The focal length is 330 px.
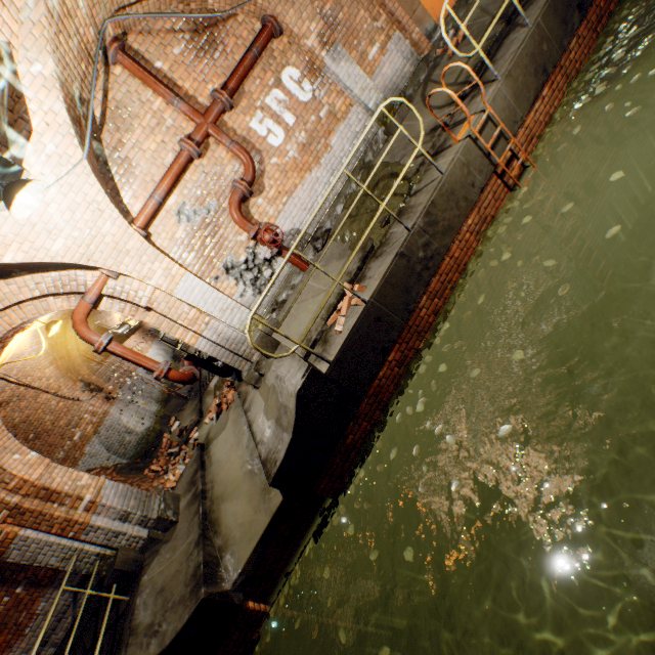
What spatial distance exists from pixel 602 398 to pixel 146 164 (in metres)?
8.88

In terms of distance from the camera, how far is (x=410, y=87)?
6766 mm

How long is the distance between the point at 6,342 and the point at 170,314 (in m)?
2.64

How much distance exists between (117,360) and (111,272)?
35.9 feet

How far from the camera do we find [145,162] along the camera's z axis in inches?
211

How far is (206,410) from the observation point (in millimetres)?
10117

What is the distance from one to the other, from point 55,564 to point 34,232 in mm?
5463

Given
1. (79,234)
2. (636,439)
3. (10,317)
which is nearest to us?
(79,234)

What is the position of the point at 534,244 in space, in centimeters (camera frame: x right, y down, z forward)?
(363, -146, 573)

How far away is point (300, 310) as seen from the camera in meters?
6.11

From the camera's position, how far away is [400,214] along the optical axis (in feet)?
17.6

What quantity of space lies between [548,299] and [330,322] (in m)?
4.13

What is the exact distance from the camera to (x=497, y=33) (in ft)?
18.9

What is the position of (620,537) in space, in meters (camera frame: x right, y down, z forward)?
(4.53, 3.25, 5.06)

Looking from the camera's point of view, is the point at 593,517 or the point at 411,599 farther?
the point at 411,599

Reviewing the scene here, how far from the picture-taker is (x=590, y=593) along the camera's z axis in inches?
197

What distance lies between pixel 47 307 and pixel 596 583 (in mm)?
9544

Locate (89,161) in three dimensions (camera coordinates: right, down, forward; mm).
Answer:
(-3349, -2341, 4609)

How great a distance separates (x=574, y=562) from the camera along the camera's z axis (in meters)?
5.27

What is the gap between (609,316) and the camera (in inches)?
249

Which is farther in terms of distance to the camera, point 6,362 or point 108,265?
point 6,362

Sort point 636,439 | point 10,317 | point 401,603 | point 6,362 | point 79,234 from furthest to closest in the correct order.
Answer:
point 6,362
point 401,603
point 636,439
point 10,317
point 79,234

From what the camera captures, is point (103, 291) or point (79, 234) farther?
point (103, 291)
